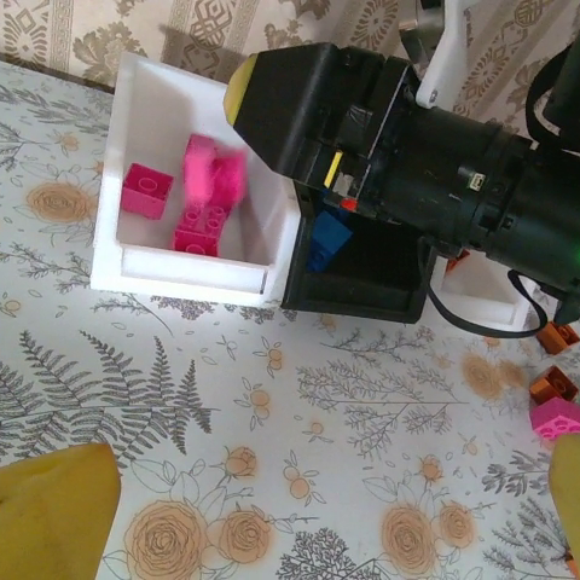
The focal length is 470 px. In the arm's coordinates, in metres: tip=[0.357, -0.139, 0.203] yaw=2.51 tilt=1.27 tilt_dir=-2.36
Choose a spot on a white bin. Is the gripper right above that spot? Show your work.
White bin: at (193, 276)
Spot straight below the gripper: below the picture
Offset right in the picture ≈ -0.027 m
Offset up in the picture ≈ 0.175 m
Picture right, in the arm's axes = (cos(yaw), sin(yaw)) = (cos(2.51), sin(2.51)) = (-0.807, 0.590)
Picture up, in the arm's axes = (-sin(yaw), cos(yaw)) = (-0.590, -0.807)
Move = offset right * picture right + offset up * picture up = -0.027 * (-0.807, 0.590) + 0.175 * (-0.590, -0.807) = (-0.081, -0.157) m
Goal = tip + move = (0.357, -0.139) + (-0.081, -0.157) = (0.276, -0.296) m
Distance to move = sqrt((-0.081)^2 + (-0.157)^2) = 0.177 m
Lined up (within 0.02 m)? 0.177 >= 0.02, so no
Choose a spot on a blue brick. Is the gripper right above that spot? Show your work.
Blue brick: at (326, 238)
Spot straight below the gripper: below the picture
Offset right in the picture ≈ 0.066 m
Offset up in the picture ≈ 0.258 m
Picture right, in the arm's axes = (cos(yaw), sin(yaw)) = (cos(2.51), sin(2.51)) = (-0.807, 0.590)
Picture up, in the arm's axes = (-sin(yaw), cos(yaw)) = (-0.590, -0.807)
Move = offset right * picture right + offset up * picture up = 0.066 * (-0.807, 0.590) + 0.258 * (-0.590, -0.807) = (-0.205, -0.169) m
Goal = tip + move = (0.357, -0.139) + (-0.205, -0.169) = (0.152, -0.308) m
Distance to move = sqrt((-0.205)^2 + (-0.169)^2) = 0.266 m
Lined up (within 0.02 m)? 0.266 >= 0.02, so no
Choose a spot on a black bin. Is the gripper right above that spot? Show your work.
Black bin: at (357, 296)
Spot straight below the gripper: below the picture
Offset right in the picture ≈ 0.091 m
Offset up in the picture ≈ 0.204 m
Picture right, in the arm's axes = (cos(yaw), sin(yaw)) = (cos(2.51), sin(2.51)) = (-0.807, 0.590)
Picture up, in the arm's axes = (-sin(yaw), cos(yaw)) = (-0.590, -0.807)
Move = offset right * picture right + offset up * picture up = 0.091 * (-0.807, 0.590) + 0.204 * (-0.590, -0.807) = (-0.194, -0.111) m
Goal = tip + move = (0.357, -0.139) + (-0.194, -0.111) = (0.163, -0.250) m
Distance to move = sqrt((-0.194)^2 + (-0.111)^2) = 0.224 m
Lined up (within 0.02 m)? 0.224 >= 0.02, so no
